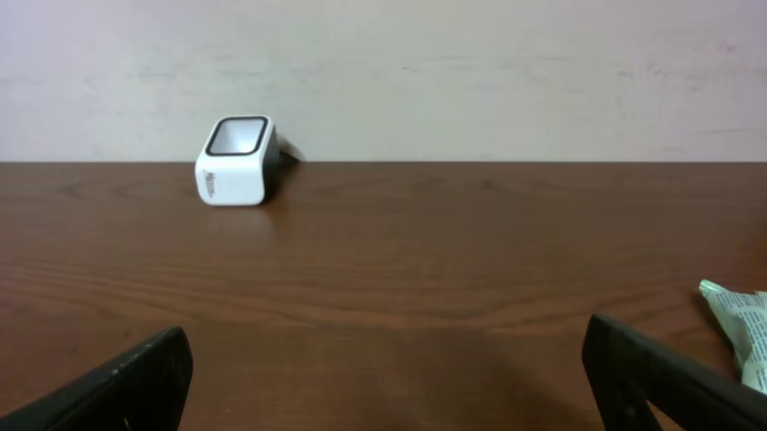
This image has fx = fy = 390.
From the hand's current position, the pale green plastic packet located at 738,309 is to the right.
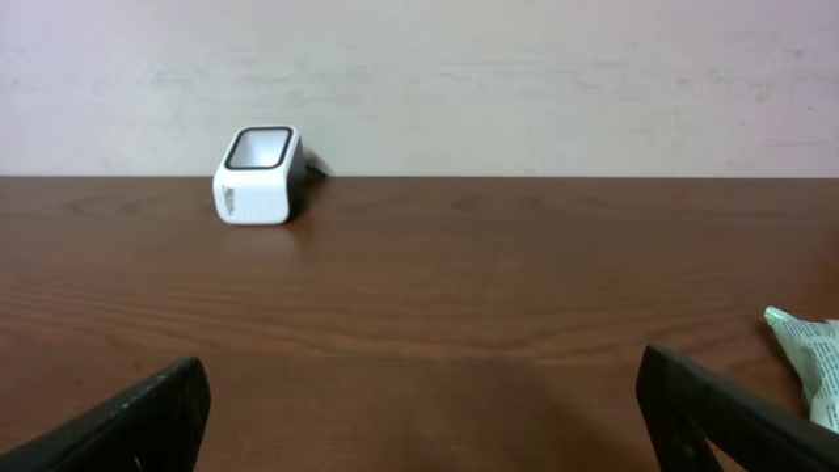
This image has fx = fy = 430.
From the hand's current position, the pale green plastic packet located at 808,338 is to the right.
